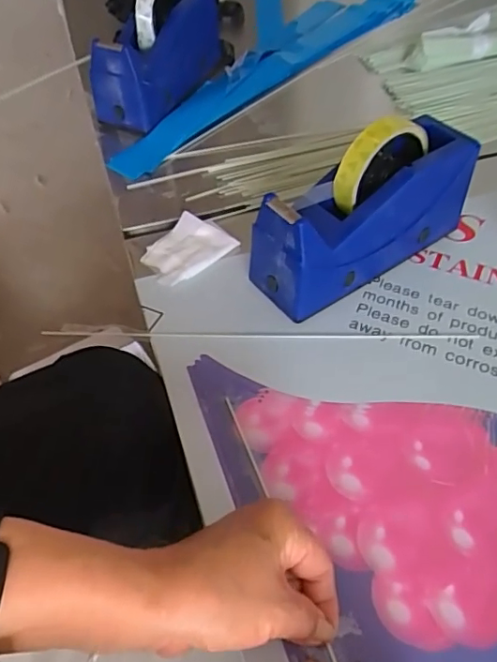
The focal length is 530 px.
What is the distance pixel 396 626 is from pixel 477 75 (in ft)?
2.16

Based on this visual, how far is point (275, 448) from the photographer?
378 millimetres

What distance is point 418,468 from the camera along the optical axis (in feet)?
1.20

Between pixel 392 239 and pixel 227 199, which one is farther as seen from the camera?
pixel 227 199

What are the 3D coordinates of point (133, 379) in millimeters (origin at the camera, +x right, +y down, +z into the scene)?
(-85, 36, 396)

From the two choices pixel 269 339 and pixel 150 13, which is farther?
pixel 150 13

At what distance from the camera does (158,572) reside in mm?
241

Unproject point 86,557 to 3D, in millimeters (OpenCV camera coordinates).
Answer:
(-71, 99, 234)

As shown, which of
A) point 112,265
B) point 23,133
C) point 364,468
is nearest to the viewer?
point 364,468

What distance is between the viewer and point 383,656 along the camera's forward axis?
0.975 feet

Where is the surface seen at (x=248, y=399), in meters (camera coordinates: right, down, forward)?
(0.000, 0.052, 0.402)

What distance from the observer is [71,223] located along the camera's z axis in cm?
115.6

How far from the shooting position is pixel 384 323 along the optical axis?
1.466 ft

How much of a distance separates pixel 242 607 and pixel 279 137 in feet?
1.69

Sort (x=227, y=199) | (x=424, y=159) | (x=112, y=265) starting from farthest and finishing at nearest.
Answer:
(x=112, y=265) → (x=227, y=199) → (x=424, y=159)

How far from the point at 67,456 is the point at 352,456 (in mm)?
199

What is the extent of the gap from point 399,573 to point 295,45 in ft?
2.31

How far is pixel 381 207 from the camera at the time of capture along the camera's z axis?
1.347 feet

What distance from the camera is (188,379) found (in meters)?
0.42

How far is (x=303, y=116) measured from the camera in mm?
637

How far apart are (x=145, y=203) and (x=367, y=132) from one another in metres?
0.24

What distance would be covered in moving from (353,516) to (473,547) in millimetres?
75
